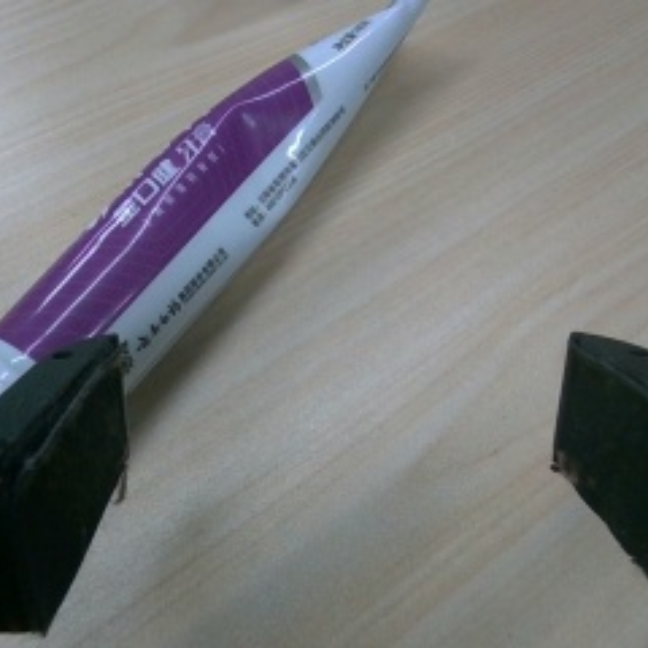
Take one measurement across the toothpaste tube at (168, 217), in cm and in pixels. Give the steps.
True span: about 3.1 cm
Edge pixels: (132, 183), (231, 276)
Span in pixels = sqrt((231 - 132)^2 + (276 - 183)^2) = 136 px
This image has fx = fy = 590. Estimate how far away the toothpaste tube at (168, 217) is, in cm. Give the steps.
Depth = focal length * true span / span in pixels = 590 * 3.1 / 136 = 13.4 cm
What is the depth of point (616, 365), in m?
0.081
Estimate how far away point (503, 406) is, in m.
0.138
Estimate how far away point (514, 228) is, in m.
0.169
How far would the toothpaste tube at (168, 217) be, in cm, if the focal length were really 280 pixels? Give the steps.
Depth = focal length * true span / span in pixels = 280 * 3.1 / 136 = 6.4 cm
